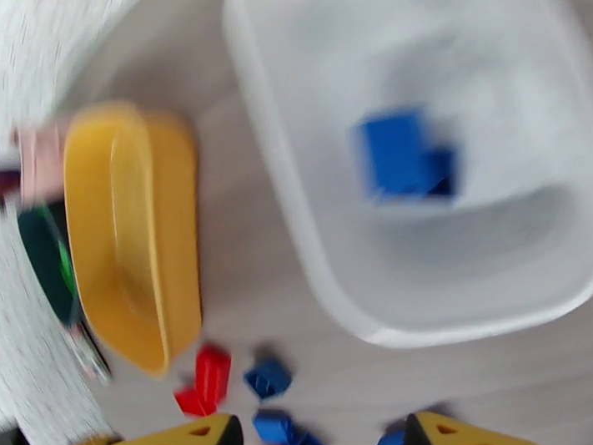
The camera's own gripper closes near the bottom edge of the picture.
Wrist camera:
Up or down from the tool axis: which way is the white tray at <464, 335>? You'd move down.
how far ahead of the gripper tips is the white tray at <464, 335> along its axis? Something like 2.6 inches.
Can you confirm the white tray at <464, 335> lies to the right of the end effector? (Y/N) Y
